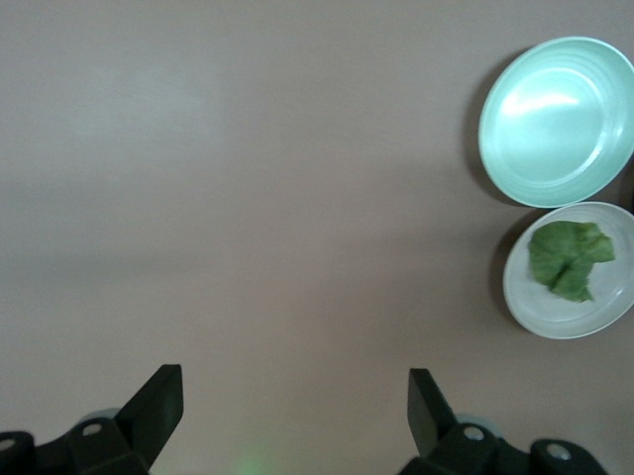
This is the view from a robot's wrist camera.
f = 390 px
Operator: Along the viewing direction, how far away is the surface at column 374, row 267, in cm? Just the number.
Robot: 52.9
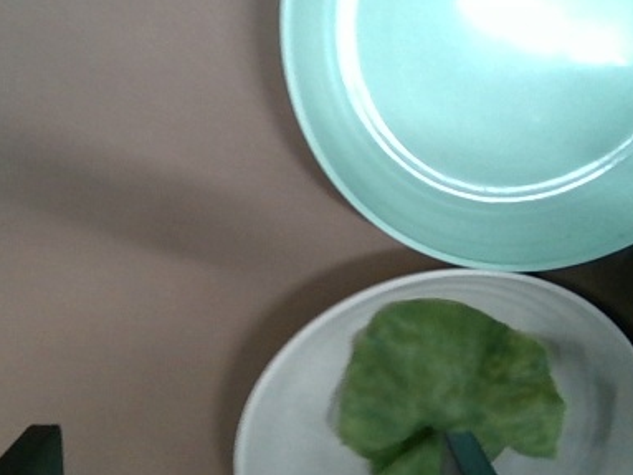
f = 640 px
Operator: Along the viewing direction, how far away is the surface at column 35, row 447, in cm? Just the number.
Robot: 13.7
